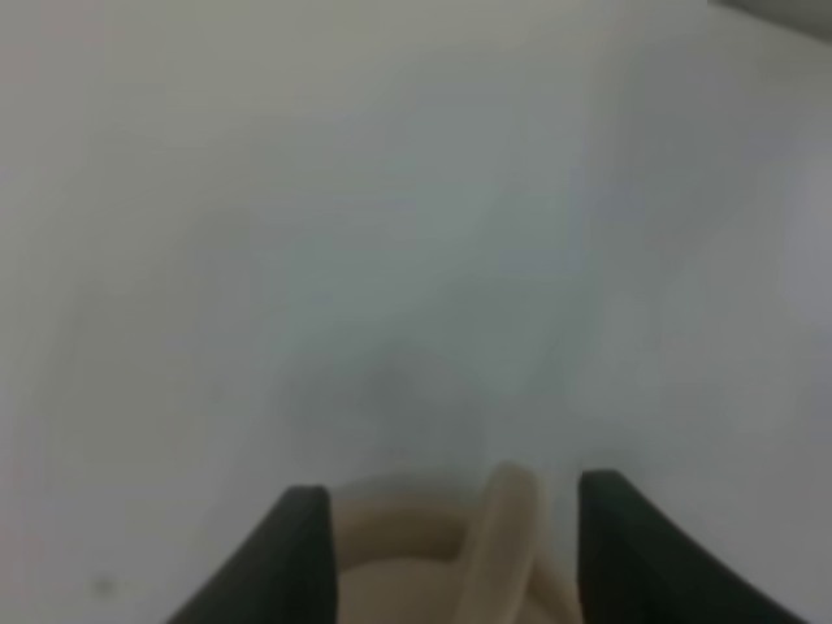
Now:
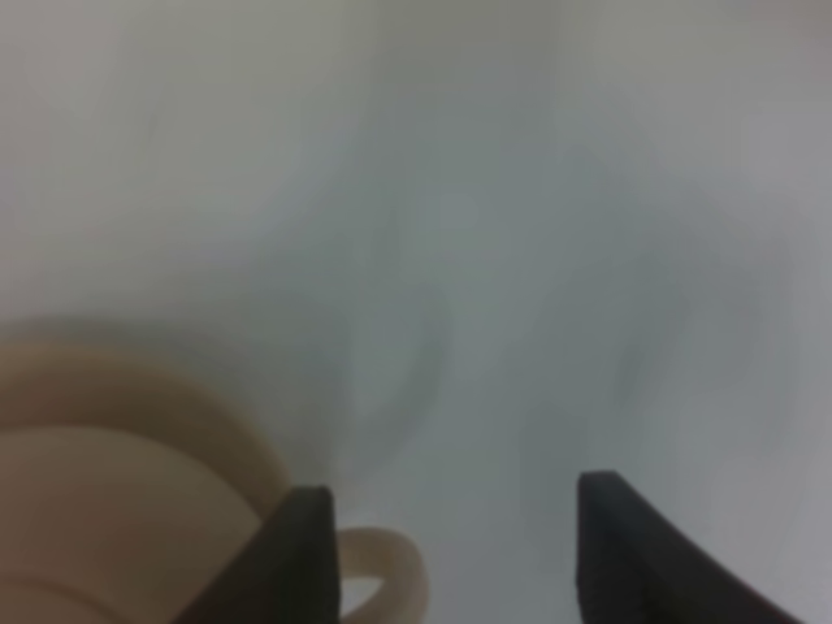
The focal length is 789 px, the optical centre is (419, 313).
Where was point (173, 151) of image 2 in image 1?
[556, 301]
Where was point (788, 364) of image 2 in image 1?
out of view
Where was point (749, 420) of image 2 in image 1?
out of view
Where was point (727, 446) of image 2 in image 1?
out of view
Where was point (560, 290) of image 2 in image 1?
out of view
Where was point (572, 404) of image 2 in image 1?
out of view
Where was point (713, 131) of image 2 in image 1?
out of view
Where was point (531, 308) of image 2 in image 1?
out of view
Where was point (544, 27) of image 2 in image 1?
out of view
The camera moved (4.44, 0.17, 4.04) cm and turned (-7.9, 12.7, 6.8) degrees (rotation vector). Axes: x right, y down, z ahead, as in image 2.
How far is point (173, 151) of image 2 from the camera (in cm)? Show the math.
In image 1: (556, 301)
Lens distortion: small
Without the rotation = (556, 301) rotated by (7.9, -12.7, -6.8) degrees = (372, 186)
Disparity in x = 372 − 173 = 199 px
Pixels from centre = 372 − 419 = -47 px
Depth = (focal length × move right − pixels from centre × move ahead) ÷ disparity = (789 × 4.44 − (-47) × 4.04) ÷ 199 = (3503.16 − (-189.88)) ÷ 199 = 3693.04 ÷ 199 = 18.6 cm
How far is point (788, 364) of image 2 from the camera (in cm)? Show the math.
In image 1: out of view, so can't triangulate
Estimated depth ≈ 23.4 cm
